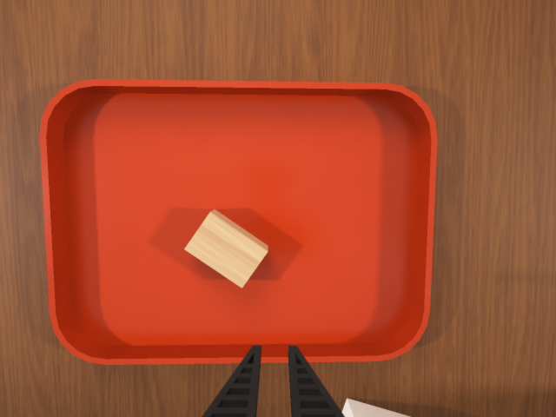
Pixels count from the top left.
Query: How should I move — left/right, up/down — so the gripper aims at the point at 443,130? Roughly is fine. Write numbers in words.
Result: Twelve centimetres right; ten centimetres up
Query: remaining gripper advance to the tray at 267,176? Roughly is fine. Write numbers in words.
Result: Eleven centimetres
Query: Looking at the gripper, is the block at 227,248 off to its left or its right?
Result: Left
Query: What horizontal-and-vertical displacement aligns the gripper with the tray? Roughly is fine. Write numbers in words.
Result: One centimetre left; six centimetres up
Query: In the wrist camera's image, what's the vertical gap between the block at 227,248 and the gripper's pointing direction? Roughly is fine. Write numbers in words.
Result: Two centimetres up
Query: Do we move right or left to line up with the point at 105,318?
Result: Left
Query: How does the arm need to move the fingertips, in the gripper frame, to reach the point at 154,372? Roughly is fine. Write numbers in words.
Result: Nine centimetres left; eight centimetres down; ten centimetres forward
